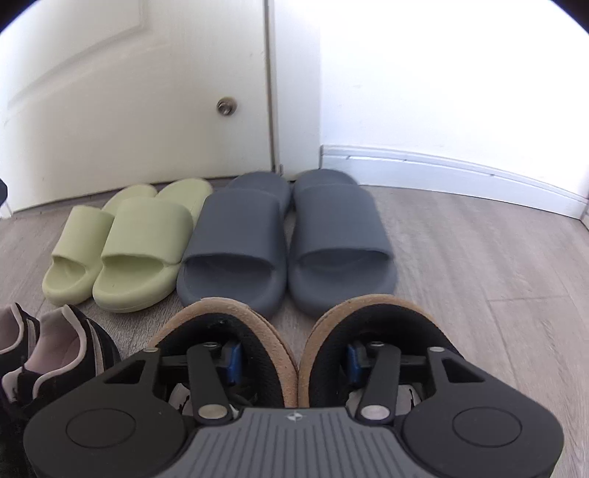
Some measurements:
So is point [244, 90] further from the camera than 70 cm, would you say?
No
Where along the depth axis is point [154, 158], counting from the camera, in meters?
Approx. 0.420 m
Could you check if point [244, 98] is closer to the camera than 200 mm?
No
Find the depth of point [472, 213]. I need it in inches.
Approx. 16.6 in
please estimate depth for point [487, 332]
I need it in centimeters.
Approx. 25.8 cm
